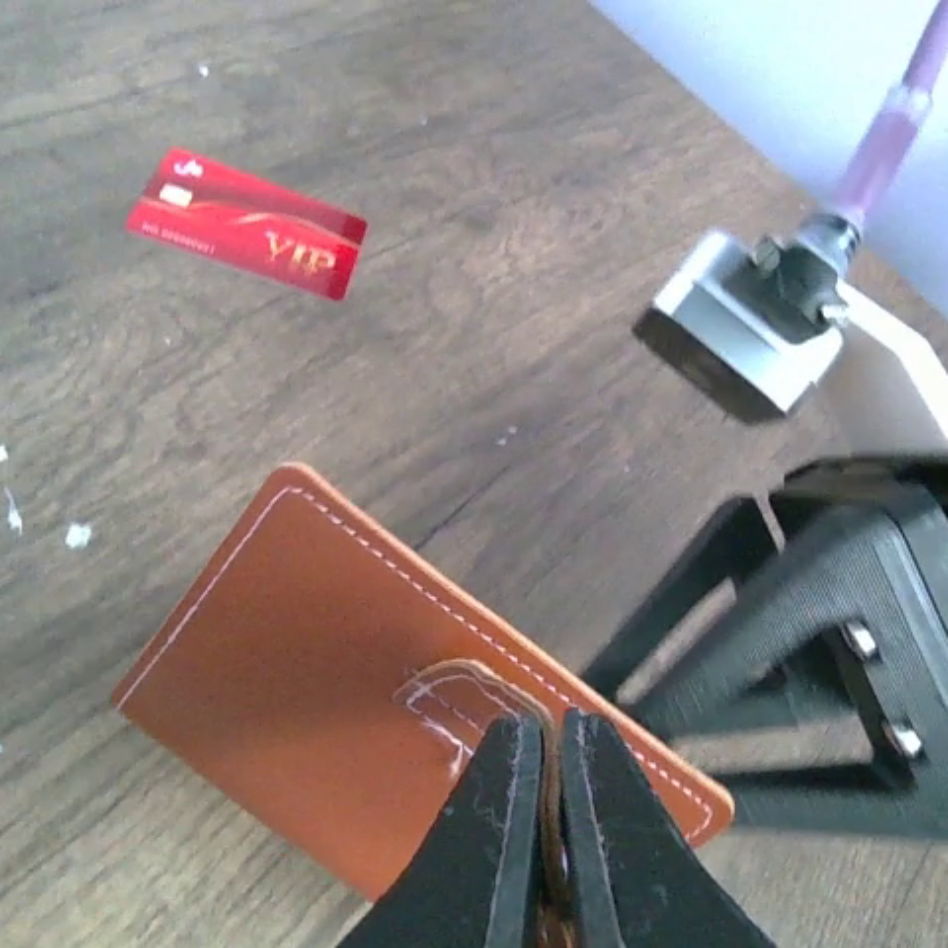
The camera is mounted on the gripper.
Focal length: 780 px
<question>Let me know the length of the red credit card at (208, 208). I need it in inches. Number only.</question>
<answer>3.4</answer>
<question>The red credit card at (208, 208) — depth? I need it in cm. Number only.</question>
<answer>31.5</answer>
